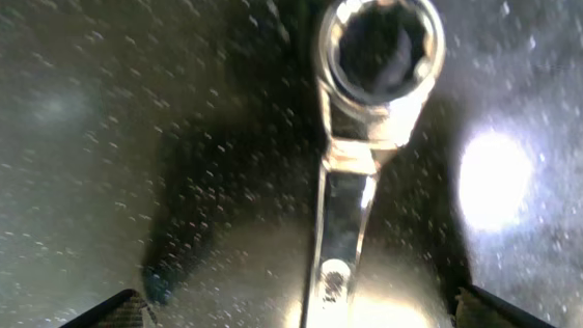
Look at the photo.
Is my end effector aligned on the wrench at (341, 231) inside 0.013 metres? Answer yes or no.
No.
